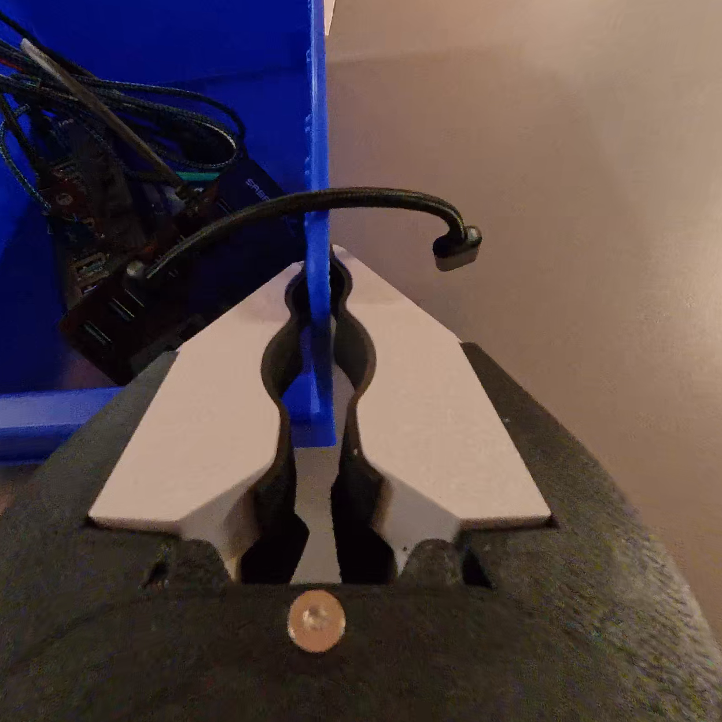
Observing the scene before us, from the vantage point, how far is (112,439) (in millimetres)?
75

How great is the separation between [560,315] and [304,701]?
0.19 meters

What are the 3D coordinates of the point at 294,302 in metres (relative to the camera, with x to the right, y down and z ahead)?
(-0.017, -0.016, 0.117)

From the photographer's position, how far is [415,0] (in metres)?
0.34

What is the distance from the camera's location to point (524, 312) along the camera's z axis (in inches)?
8.23

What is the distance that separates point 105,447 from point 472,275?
18.2cm

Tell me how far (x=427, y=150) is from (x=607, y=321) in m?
0.13

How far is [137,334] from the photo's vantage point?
173 mm

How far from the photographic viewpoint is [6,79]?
0.18 metres

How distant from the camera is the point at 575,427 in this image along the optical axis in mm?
187

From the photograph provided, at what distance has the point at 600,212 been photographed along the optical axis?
23.1 centimetres

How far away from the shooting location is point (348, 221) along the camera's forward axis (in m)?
0.24

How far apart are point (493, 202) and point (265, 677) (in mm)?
234

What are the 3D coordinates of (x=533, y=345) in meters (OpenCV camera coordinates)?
(0.071, -0.009, 0.202)

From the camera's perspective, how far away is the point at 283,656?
51 mm

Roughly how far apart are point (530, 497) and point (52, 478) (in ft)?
0.23

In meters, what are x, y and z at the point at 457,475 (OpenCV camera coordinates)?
(0.014, 0.016, 0.075)
